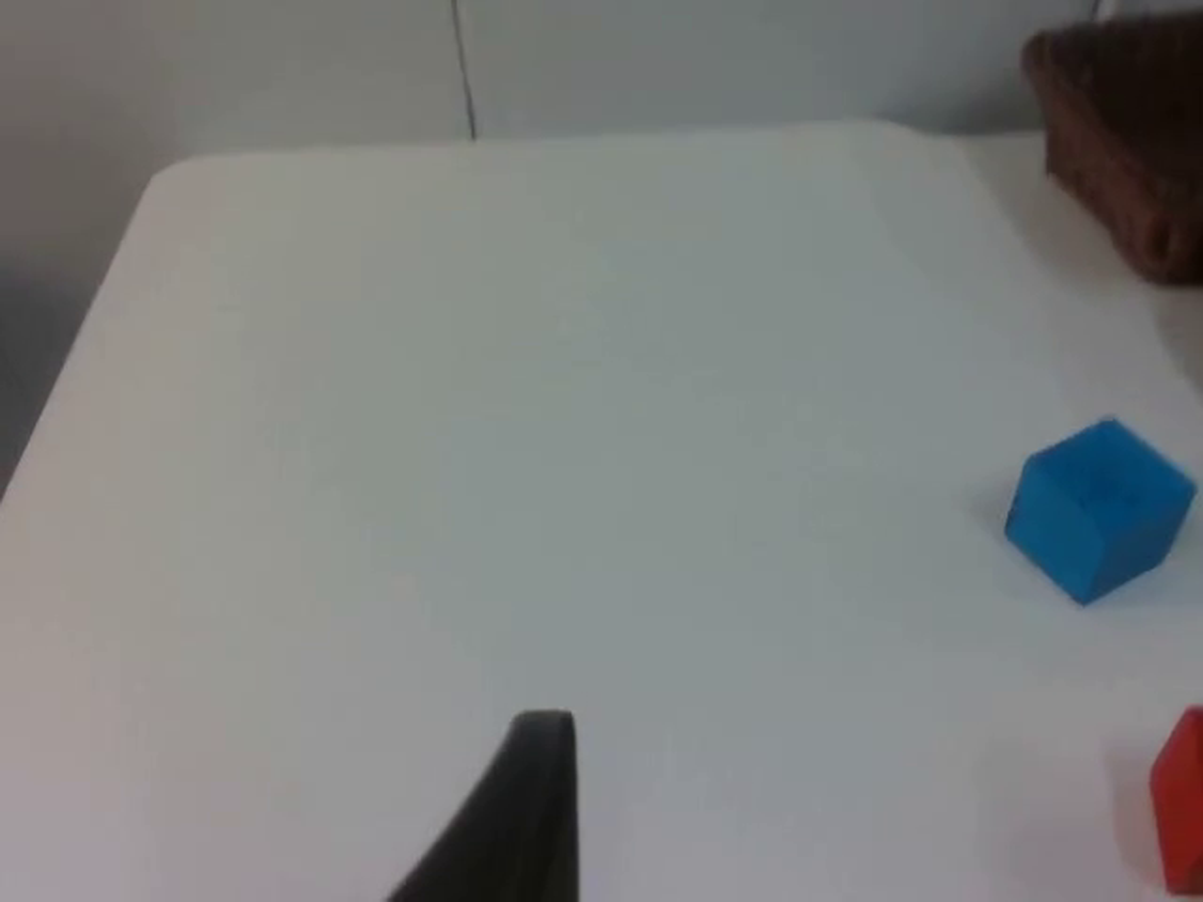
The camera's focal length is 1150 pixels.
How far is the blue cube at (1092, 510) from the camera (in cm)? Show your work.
True size: about 6.9 cm
Opposite edges: (1039, 569), (1151, 447)
Size in pixels = sqrt((1151 - 1039)^2 + (569 - 447)^2) = 166 px
Depth = focal length * true size / size in pixels = 1150 * 6.9 / 166 = 47.8 cm
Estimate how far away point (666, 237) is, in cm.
70.2
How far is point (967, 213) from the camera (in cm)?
70.1
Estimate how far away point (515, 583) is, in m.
0.527
